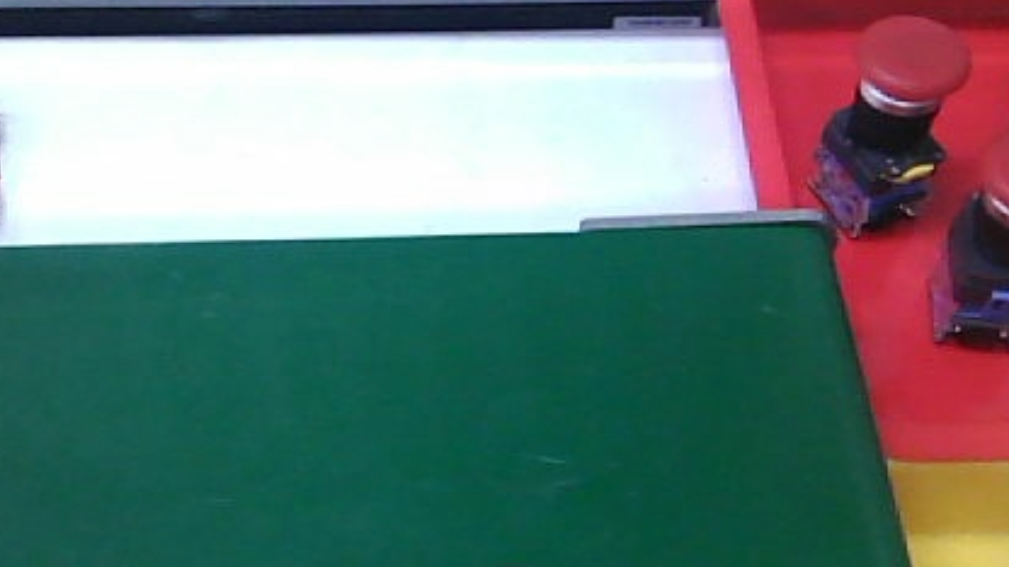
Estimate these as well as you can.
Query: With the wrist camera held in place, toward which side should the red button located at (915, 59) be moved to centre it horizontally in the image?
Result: left
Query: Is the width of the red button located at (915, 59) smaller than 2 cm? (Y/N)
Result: N
